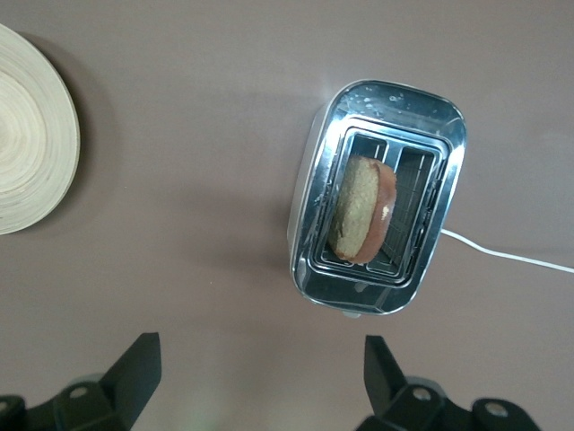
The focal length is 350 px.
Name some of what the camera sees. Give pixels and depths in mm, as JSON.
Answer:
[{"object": "bread", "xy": [360, 208], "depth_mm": 343}, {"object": "toaster", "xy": [361, 285], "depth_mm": 385}]

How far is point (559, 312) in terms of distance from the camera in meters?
0.60

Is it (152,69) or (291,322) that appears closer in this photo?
(152,69)

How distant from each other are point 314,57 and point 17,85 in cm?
42.7

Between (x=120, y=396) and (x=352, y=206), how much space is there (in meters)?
0.29

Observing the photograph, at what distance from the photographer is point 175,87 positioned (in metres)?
0.51

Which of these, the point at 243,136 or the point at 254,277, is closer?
the point at 243,136

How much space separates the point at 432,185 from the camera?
0.37 meters

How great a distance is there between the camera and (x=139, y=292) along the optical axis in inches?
22.59

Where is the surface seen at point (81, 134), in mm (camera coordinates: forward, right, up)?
(519, -314, 125)

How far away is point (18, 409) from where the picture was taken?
10.0 centimetres

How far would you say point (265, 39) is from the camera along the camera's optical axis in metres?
0.50

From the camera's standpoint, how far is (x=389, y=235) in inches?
16.90

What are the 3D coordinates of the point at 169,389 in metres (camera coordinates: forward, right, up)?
(0.615, -0.215, -0.308)

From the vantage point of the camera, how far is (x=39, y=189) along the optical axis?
0.49 metres

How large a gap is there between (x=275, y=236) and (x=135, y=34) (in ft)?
1.18

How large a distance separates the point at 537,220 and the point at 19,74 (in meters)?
0.82

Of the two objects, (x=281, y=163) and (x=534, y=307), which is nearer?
(x=281, y=163)
